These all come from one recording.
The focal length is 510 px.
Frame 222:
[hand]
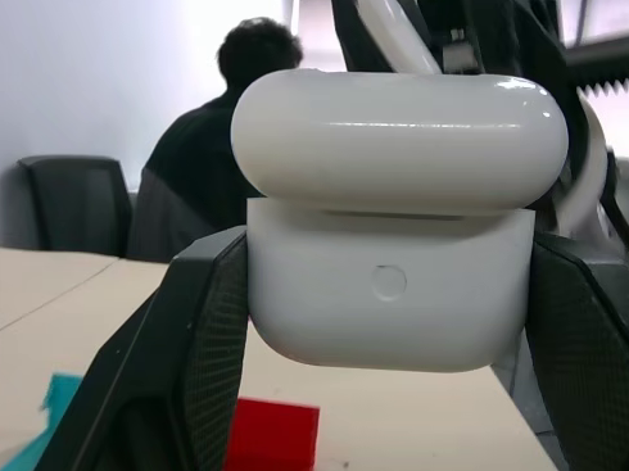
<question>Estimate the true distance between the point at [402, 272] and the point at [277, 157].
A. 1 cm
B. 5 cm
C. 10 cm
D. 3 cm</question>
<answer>D</answer>
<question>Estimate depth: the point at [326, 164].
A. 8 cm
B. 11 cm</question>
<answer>A</answer>
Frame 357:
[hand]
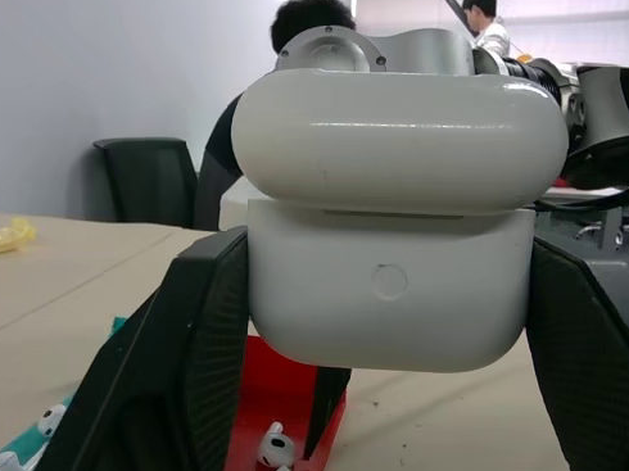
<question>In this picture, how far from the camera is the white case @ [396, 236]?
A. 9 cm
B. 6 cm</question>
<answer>A</answer>
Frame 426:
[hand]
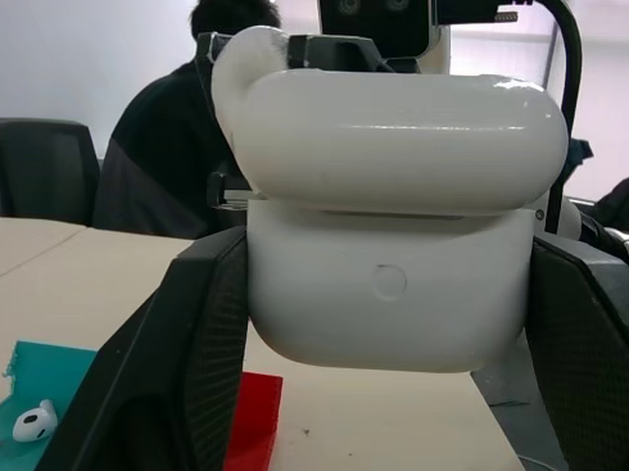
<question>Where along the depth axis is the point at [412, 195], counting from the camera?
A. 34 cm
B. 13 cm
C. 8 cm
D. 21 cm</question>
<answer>C</answer>
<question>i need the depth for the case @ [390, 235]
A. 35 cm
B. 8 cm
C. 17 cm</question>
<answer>B</answer>
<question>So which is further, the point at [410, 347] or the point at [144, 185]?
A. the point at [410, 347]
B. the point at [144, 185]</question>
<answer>B</answer>
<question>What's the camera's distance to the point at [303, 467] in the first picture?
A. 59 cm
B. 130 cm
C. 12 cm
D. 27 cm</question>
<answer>D</answer>
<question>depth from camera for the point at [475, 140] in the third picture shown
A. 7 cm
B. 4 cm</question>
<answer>A</answer>
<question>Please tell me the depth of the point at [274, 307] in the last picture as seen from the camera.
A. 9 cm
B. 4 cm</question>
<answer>A</answer>
